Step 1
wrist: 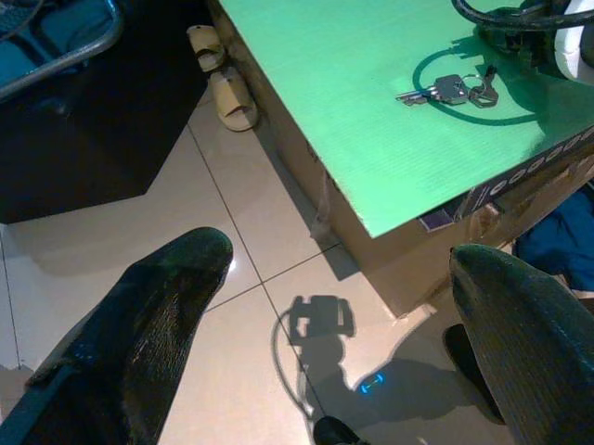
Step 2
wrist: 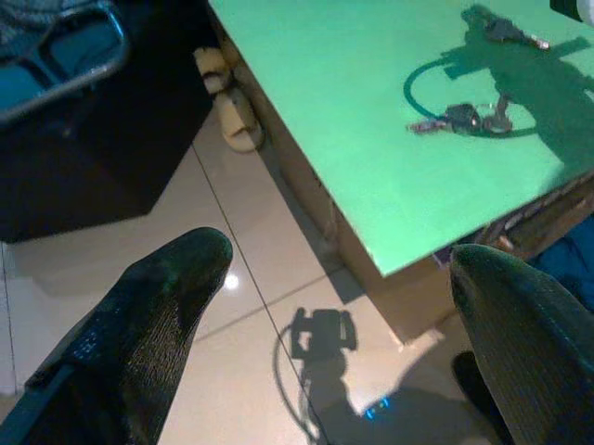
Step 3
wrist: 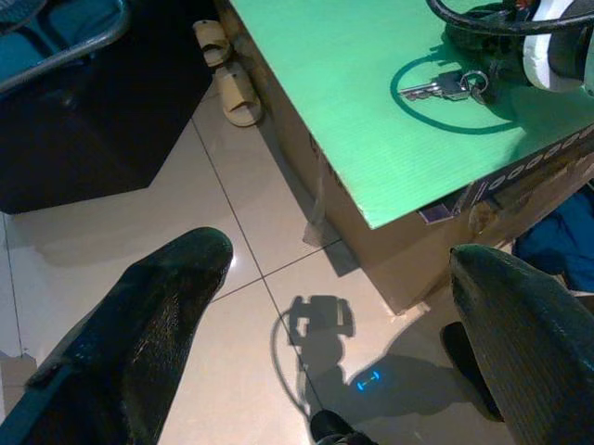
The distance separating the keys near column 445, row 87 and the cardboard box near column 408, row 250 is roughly 279 mm.
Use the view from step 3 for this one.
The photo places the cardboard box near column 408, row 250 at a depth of 524 mm.
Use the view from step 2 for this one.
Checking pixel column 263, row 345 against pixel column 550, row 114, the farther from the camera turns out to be pixel column 263, row 345.
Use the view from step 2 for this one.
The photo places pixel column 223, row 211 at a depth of 904 mm.
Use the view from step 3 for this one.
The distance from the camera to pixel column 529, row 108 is 279 mm.
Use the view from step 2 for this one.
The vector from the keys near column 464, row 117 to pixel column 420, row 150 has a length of 45 mm.
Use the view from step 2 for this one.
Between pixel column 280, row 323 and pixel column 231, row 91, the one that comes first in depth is pixel column 280, row 323.
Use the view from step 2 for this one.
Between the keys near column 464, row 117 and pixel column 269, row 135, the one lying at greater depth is pixel column 269, row 135.
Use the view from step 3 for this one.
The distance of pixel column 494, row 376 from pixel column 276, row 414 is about 732 mm.
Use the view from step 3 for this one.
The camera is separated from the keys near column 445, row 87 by 288 mm.
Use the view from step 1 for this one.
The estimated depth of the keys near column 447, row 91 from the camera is 282 mm.
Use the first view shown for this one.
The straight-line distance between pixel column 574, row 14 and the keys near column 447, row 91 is 95 mm.
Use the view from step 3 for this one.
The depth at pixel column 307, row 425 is 710 mm.
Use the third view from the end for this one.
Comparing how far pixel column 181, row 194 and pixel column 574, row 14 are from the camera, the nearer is pixel column 574, row 14.
